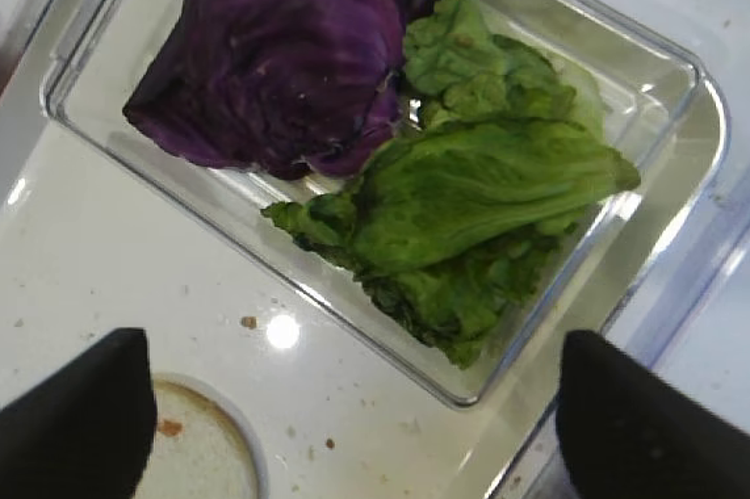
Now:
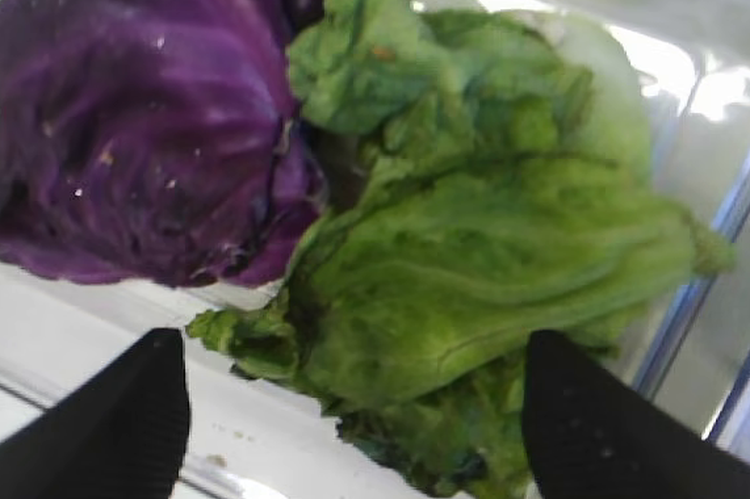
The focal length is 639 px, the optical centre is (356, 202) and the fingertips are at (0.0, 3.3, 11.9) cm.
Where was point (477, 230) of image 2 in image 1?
[495, 156]
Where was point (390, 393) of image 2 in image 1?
[411, 259]
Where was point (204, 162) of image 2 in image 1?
[328, 86]
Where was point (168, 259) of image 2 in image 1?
[286, 143]
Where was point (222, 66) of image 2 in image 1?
[362, 28]
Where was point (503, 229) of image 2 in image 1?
[511, 159]
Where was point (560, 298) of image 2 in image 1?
[536, 201]
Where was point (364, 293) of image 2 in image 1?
[408, 194]
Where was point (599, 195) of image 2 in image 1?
[571, 143]
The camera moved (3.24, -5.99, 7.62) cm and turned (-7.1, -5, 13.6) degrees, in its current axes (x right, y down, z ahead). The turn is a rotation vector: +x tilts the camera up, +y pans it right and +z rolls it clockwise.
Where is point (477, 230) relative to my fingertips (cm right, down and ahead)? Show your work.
Same point in image 1: (495, 156)
Lens distortion: small
With the camera's turn undone = (495, 156) rotated by (7.1, 5, -13.6) degrees = (533, 34)
Parallax in y = 34 - 230 = -196 px
Pixels from centre = 34 - 202 = -168 px
Depth = (focal length * move down - pixels from centre * move ahead) / parallax = (639 * (-5.99) - (-168) * 7.62) / (-196) = (-3827.61 - (-1280.16)) / (-196) = -2547.45 / (-196) = 13.0 cm
Right of the camera = (x - centre x) * depth / focal length = (477 - 356) * 13.0 / 639 = 2.5 cm
Down from the camera = (y - centre y) * depth / focal length = (230 - 202) * 13.0 / 639 = 0.6 cm
Offset = (right, down, depth) - fingertips = (2.5, 0.6, 13.0) - (0.0, 3.3, 11.9) = (2.5, -2.7, 1.1) cm
Between the fingers? no
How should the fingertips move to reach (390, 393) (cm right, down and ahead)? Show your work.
Same point in image 1: (411, 259)
Lens distortion: small
With the camera's turn undone = (411, 259) rotated by (7.1, 5, -13.6) degrees = (470, 159)
Parallax in y = 159 - 393 = -234 px
Pixels from centre = 159 - 202 = -43 px
Depth = (focal length * move down - pixels from centre * move ahead) / parallax = (639 * (-5.99) - (-43) * 7.62) / (-234) = (-3827.61 - (-327.66)) / (-234) = -3499.95 / (-234) = 15.0 cm
Right of the camera = (x - centre x) * depth / focal length = (390 - 356) * 15.0 / 639 = 0.8 cm
Down from the camera = (y - centre y) * depth / focal length = (393 - 202) * 15.0 / 639 = 4.5 cm
Offset = (right, down, depth) - fingertips = (0.8, 4.5, 15.0) - (0.0, 3.3, 11.9) = (0.8, 1.2, 3.1) cm
Between the fingers? no
